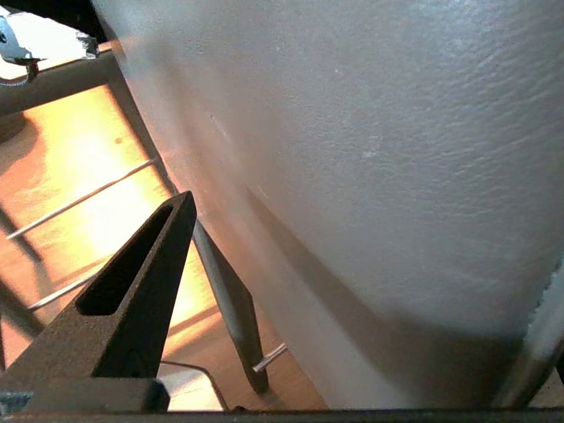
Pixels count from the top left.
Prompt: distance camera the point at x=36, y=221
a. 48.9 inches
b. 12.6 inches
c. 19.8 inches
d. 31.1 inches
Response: a

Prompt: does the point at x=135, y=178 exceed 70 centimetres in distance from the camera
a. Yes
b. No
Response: a

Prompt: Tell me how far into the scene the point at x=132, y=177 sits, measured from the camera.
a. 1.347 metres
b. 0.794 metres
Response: a

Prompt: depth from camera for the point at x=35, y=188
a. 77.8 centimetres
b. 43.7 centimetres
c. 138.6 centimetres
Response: c

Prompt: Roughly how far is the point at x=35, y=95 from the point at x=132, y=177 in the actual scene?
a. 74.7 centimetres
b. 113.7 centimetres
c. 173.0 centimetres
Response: a

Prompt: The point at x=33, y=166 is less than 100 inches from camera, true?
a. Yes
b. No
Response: a

